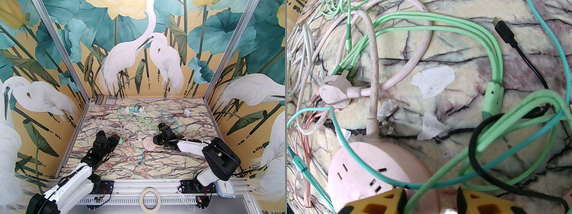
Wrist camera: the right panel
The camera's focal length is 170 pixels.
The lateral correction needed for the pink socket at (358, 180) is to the left.
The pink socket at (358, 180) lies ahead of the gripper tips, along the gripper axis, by 1.0 centimetres.
